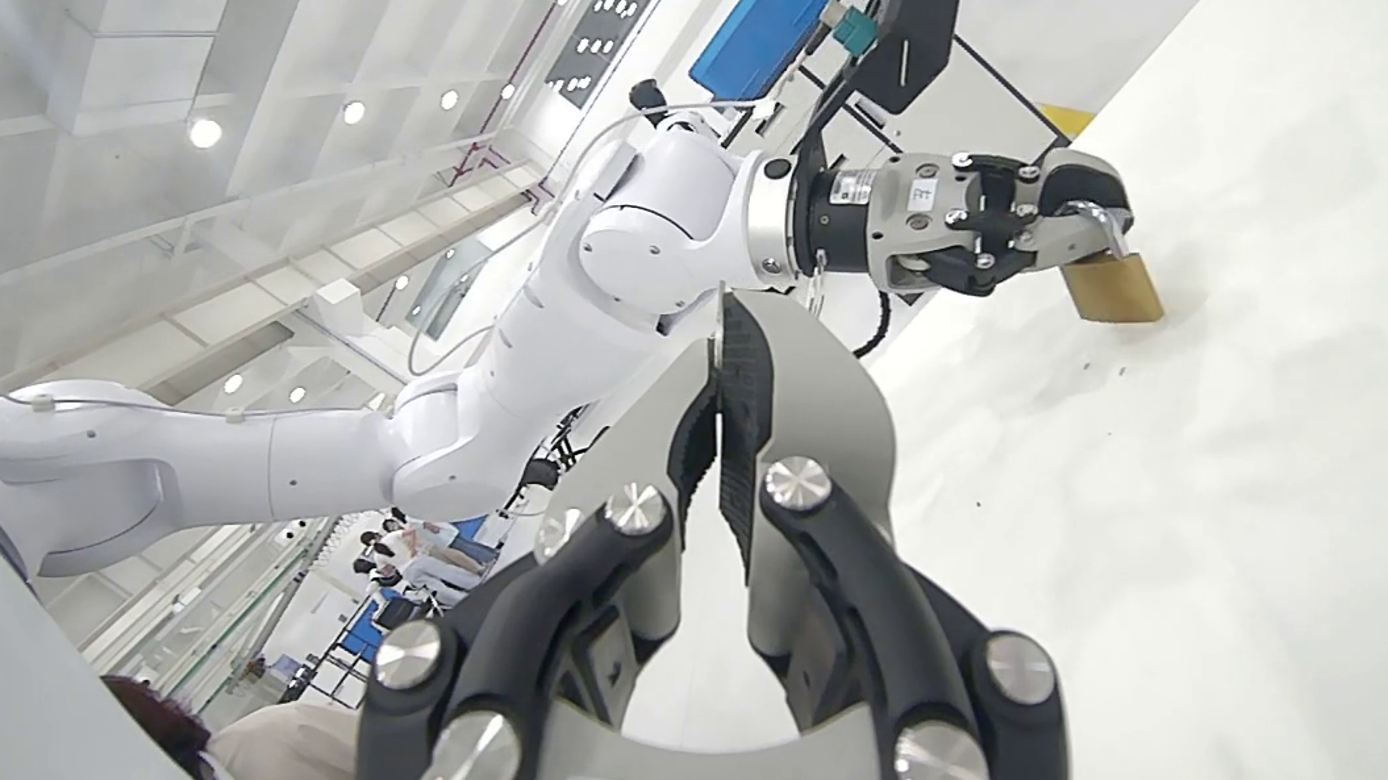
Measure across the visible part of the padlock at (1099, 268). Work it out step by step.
Physical size ≈ 3.3 cm
Opposite edges: (1065, 286), (1132, 252)
Apparent size = √((1132 − 1065)² + (286 − 252)²) = 75 px
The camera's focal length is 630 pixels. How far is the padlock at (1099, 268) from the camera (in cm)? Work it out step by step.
Distance = focal length × physical size / apparent size = 630 × 3.3 / 75 = 27.7 cm
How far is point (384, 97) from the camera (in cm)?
501.5
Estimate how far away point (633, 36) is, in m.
5.77
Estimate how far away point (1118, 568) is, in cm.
23.3
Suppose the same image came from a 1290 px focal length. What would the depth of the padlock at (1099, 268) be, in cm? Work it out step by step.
Distance = focal length × physical size / apparent size = 1290 × 3.3 / 75 = 56.8 cm
